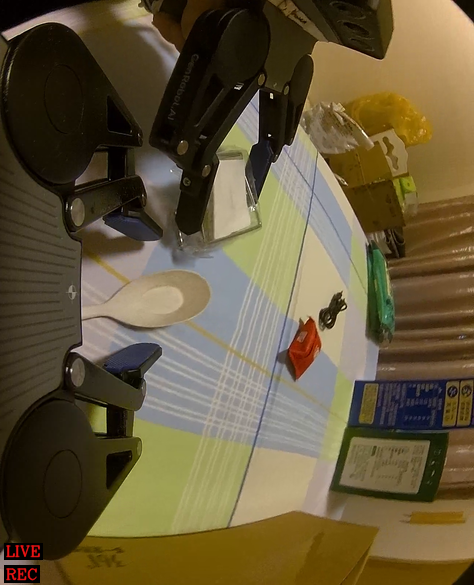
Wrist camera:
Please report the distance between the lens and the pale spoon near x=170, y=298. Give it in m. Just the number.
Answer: 0.16
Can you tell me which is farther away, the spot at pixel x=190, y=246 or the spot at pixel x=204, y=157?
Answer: spot at pixel x=190, y=246
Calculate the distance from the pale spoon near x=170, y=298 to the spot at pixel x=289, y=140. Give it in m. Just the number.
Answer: 0.16
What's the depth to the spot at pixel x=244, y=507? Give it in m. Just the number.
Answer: 0.22
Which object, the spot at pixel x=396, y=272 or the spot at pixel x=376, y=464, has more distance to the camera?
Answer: spot at pixel x=396, y=272
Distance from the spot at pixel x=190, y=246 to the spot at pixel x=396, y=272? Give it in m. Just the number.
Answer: 1.64
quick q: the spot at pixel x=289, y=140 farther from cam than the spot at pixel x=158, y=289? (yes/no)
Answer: yes
